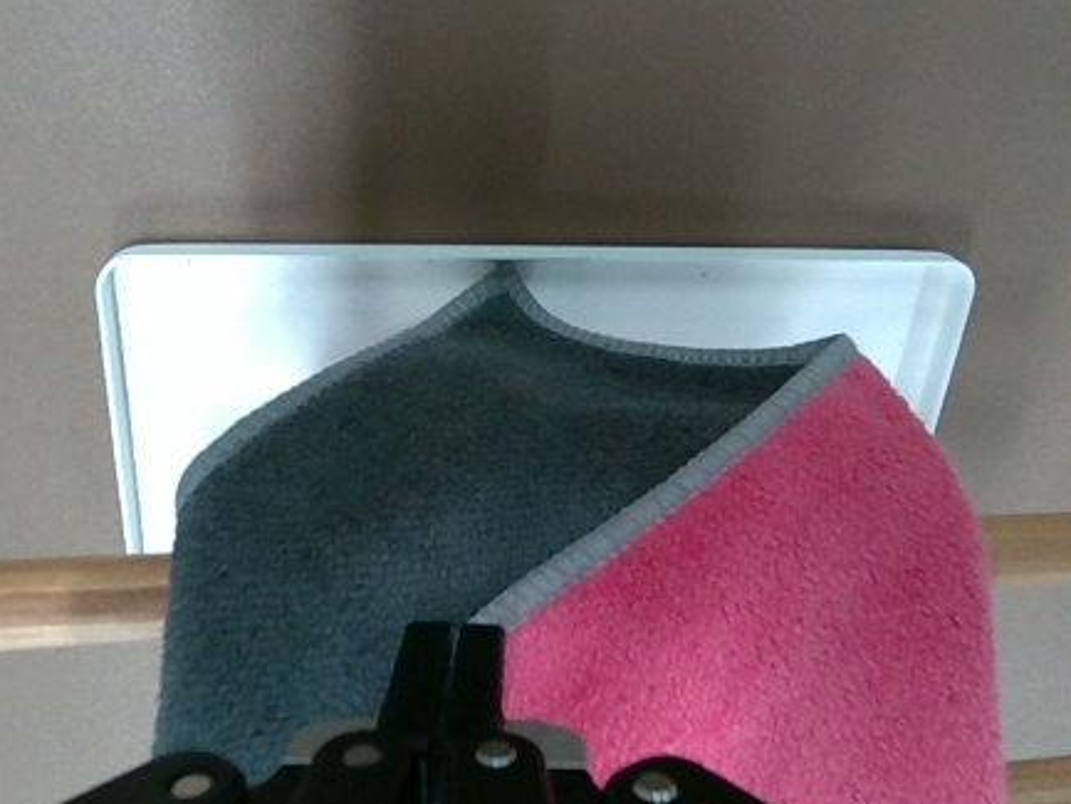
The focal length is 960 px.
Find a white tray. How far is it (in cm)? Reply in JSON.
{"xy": [213, 330], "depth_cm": 25.4}
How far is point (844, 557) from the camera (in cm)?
17.4
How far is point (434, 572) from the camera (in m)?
0.160
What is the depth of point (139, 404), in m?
0.260
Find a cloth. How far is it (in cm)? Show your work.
Location: (723, 552)
Edges: (181, 488), (988, 629)
Apparent size = √((988 - 181)² + (629 - 488)²) = 819 px
Actual size ≈ 14.8 cm
Distance = focal length × actual size / apparent size = 960 × 14.8 / 819 = 17.3 cm
